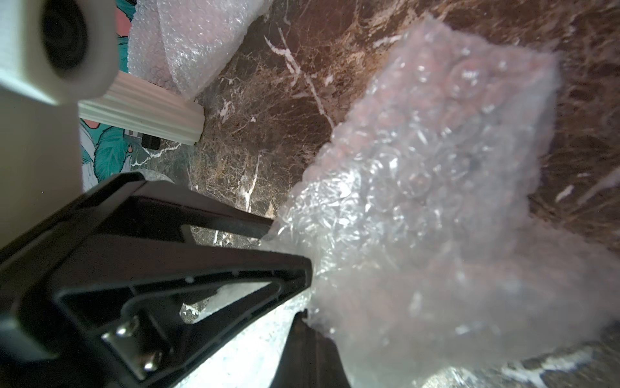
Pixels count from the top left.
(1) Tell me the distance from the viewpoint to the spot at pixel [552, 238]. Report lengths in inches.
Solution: 4.1 inches.
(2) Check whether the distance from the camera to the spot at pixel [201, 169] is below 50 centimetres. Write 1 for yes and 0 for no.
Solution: 1
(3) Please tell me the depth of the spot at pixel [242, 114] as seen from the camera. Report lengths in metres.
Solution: 0.259 metres.
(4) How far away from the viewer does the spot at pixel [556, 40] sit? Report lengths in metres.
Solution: 0.107 metres.
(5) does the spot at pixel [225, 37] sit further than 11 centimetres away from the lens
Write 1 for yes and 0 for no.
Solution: 1
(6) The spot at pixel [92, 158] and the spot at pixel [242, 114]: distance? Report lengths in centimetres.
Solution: 51.0 centimetres.
